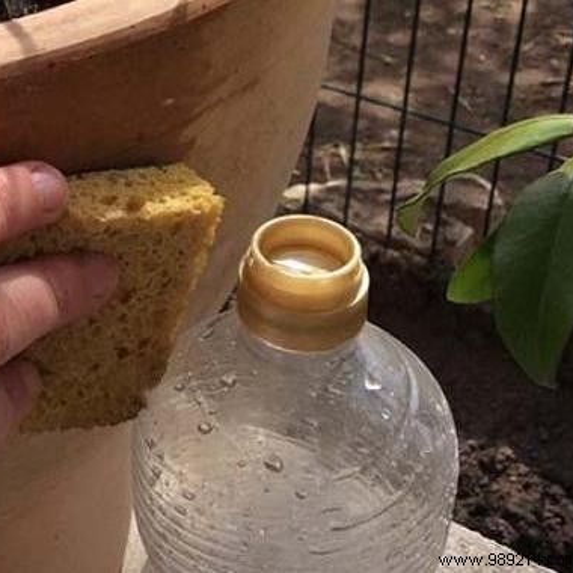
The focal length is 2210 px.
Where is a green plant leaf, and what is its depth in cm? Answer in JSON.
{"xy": [474, 276], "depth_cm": 59.2}
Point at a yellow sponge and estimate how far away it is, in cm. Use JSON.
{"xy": [140, 303], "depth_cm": 55.3}
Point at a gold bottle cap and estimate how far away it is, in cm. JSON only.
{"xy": [303, 284], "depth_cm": 54.4}
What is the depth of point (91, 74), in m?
0.513
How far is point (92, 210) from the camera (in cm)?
52.5
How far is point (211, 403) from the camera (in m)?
0.646
